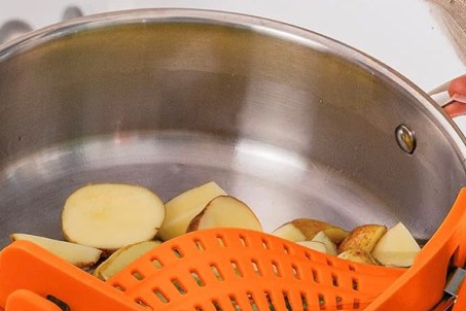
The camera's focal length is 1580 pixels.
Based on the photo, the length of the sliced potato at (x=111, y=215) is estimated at 2.1 inches.
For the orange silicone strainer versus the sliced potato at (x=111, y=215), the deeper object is the sliced potato.
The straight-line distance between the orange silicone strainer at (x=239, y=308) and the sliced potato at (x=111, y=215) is 6.8 inches.
